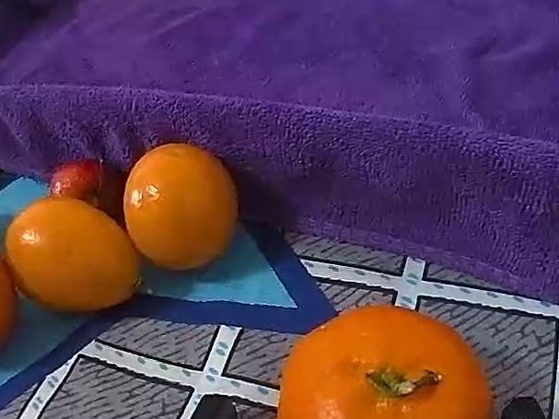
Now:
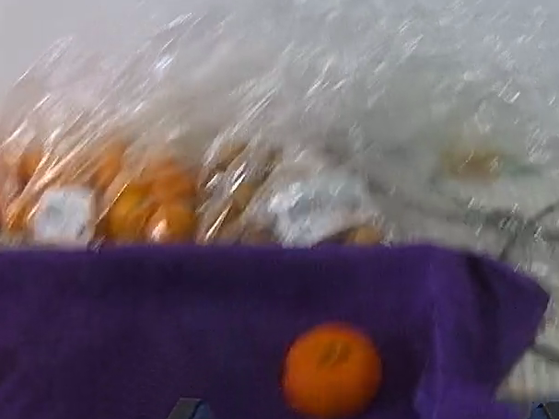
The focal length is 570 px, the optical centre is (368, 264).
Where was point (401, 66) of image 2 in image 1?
out of view
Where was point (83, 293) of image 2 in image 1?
out of view
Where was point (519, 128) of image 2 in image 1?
out of view
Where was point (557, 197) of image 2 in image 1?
out of view
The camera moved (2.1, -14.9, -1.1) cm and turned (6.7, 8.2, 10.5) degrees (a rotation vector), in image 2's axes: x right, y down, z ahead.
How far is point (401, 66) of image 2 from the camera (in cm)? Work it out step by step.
Same point in image 1: out of view, so can't triangulate
Depth: about 31.5 cm
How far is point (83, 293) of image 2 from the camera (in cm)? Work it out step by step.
Same point in image 1: out of view, so can't triangulate
Depth: about 30.5 cm
